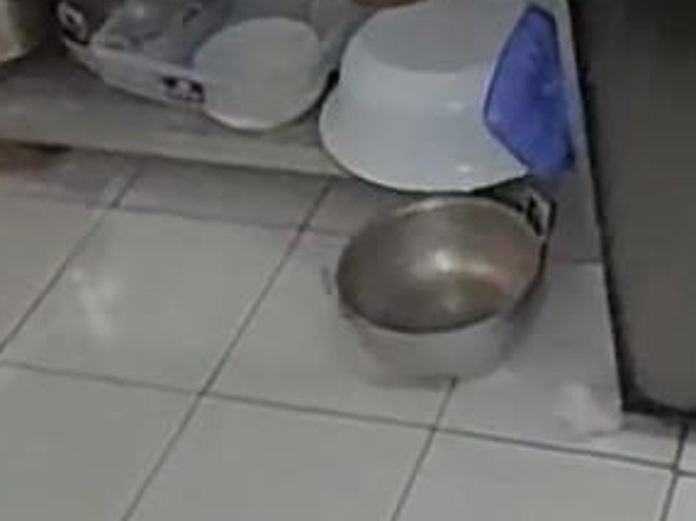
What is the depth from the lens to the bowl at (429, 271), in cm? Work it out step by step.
Edge pixels: (331, 282), (541, 282)
Physical size parallel to the image plane ≈ 25.7 cm
Apparent size = 541 - 331 = 210 px
Focal length ≈ 1500 px
Distance from the camera = focal length × physical size / apparent size = 1500 × 25.7 / 210 = 183.6 cm
